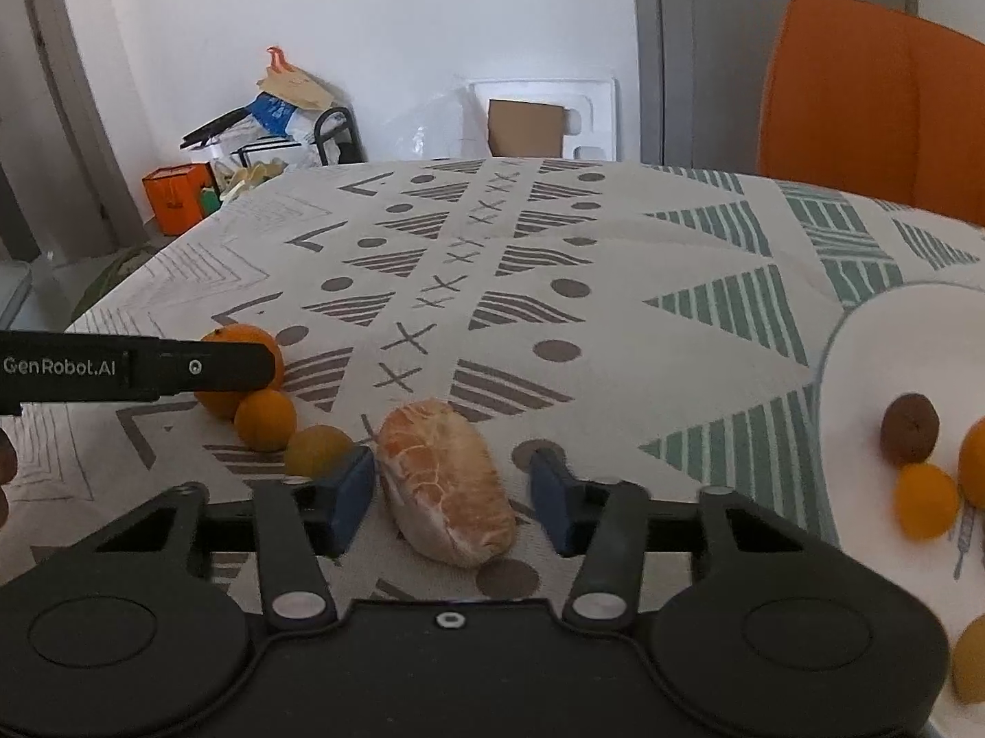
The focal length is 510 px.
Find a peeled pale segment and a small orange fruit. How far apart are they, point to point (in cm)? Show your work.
Peeled pale segment: at (445, 494), depth ≈ 15.1 cm
Small orange fruit: at (265, 420), depth ≈ 18.7 cm
Offset across the image ≈ 7.1 cm
Depth offset = 18.7 − 15.1 = 3.6 cm
Distance = √(offset across the image² + depth offset²) = √(7.1² + 3.6²) = 8.0 cm
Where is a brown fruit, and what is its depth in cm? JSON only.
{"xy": [316, 450], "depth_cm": 16.7}
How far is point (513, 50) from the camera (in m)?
1.400
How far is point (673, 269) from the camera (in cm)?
24.1
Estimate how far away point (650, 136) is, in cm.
140.6
